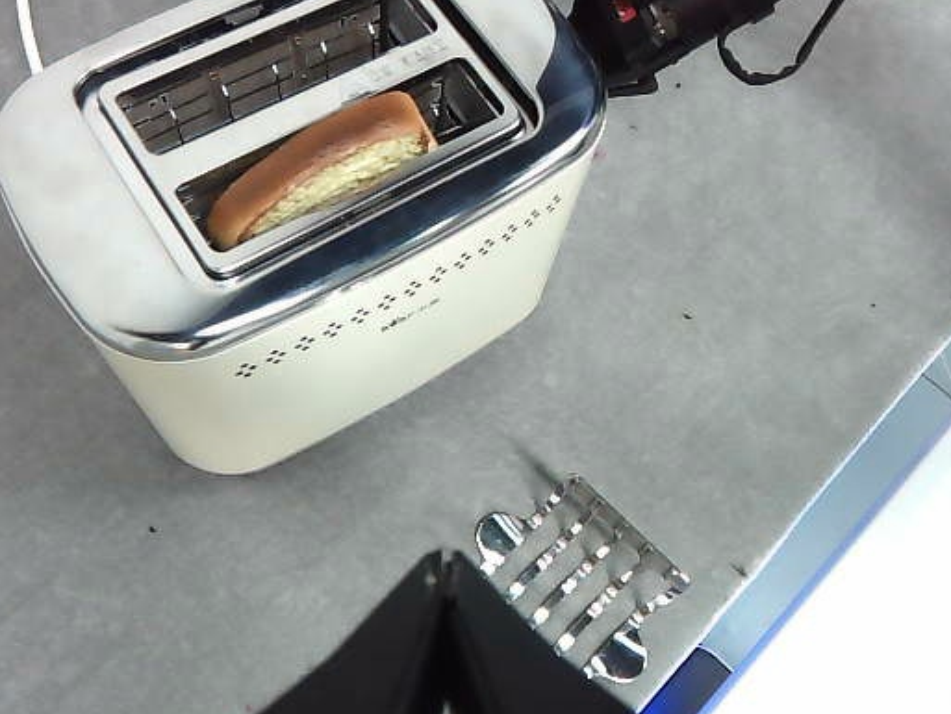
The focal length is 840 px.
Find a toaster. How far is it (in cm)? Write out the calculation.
Pixel: (254, 347)
Edge pixels: (70, 312), (581, 46)
Size in pixels = sqrt((581 - 70)^2 + (312 - 46)^2) = 576 px
True size: about 24.3 cm
Distance from the camera = focal length * true size / size in pixels = 840 * 24.3 / 576 = 35.4 cm
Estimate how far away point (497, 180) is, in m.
0.347
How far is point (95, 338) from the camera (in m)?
0.314
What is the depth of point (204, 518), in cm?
46.7
